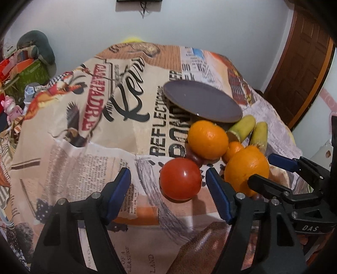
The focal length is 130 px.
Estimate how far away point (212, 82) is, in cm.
39.2
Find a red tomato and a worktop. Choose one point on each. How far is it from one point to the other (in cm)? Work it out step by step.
Red tomato: at (180, 179), depth ≈ 12.7 cm
Worktop: at (63, 160), depth ≈ 15.3 cm
Difference in the image plane ≈ 17.9 cm
Depth difference = 15.3 − 12.7 = 2.6 cm
Distance = √(difference in the image plane² + depth difference²) = √(17.9² + 2.6²) = 18.1 cm
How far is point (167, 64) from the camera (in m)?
0.43
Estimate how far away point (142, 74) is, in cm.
33.0
